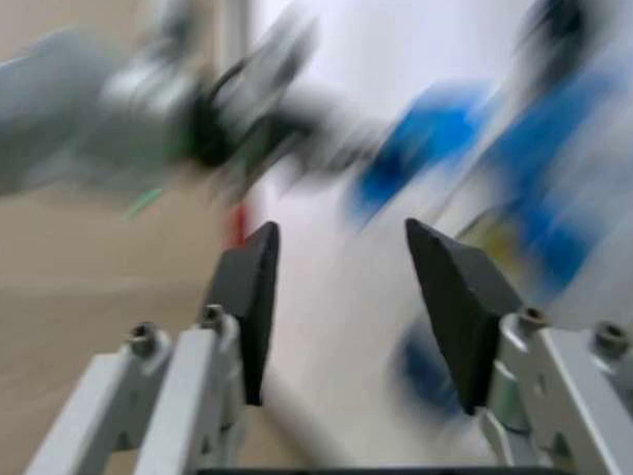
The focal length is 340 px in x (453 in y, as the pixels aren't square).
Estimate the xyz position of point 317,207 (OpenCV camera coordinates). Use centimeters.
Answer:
(0.1, -4.3, 65.0)

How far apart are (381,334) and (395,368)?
0.044m

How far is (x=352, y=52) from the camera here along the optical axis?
56.6cm

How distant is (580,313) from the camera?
31.8 cm

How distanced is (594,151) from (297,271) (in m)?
0.503

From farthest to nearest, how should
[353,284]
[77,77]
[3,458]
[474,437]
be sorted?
1. [3,458]
2. [353,284]
3. [474,437]
4. [77,77]

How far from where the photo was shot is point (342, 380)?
608 millimetres

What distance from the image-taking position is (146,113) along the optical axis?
26.4 centimetres

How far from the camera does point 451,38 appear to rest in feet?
1.407

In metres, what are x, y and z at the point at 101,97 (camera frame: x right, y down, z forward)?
(-0.169, -0.082, 0.260)

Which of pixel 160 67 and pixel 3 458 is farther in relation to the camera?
pixel 3 458

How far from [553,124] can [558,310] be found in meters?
0.135

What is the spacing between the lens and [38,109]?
0.817ft

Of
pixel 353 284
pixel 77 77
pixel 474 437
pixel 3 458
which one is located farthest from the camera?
pixel 3 458

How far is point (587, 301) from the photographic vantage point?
31.4 centimetres

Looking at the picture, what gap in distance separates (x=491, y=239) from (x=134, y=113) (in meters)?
0.364

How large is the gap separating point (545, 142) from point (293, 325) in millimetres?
516

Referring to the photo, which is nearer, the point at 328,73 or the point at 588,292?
the point at 588,292

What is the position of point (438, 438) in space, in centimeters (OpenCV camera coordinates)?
(16.1, 19.9, 44.8)

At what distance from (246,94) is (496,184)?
279 millimetres

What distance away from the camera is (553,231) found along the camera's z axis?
1.090 feet

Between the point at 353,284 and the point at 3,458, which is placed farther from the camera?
the point at 3,458

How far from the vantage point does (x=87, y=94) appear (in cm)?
25.8
